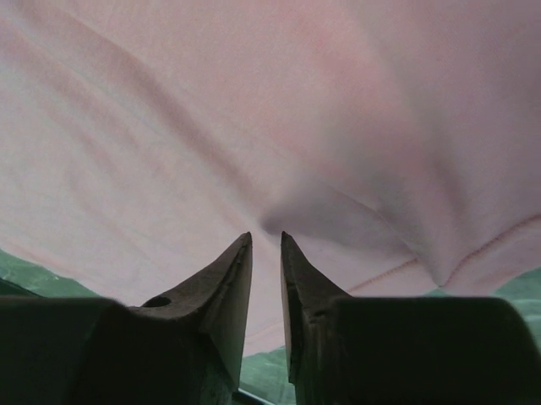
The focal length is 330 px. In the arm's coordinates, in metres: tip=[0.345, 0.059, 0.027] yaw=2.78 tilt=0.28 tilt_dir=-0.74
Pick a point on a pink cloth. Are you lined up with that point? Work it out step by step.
Pink cloth: pixel (368, 128)
Going straight down, the gripper lands at: (273, 220)
Offset right in the picture ≈ 0.034 m
Offset up in the picture ≈ 0.056 m
Picture right, in the arm's axes = (cos(yaw), sin(yaw)) = (cos(2.78), sin(2.78)) = (-0.935, 0.354)
Picture up, in the arm's axes = (-sin(yaw), cos(yaw)) = (-0.354, -0.935)
Move = offset right × picture right + offset up × picture up = 0.034 × (-0.935, 0.354) + 0.056 × (-0.354, -0.935) = (-0.052, -0.040) m
Goal = tip + move = (0.345, 0.059) + (-0.052, -0.040) = (0.293, 0.019) m
Length of the move = √((-0.052)² + (-0.040)²) = 0.066 m
Lined up (within 0.02 m)? 0.066 ≥ 0.02, so no
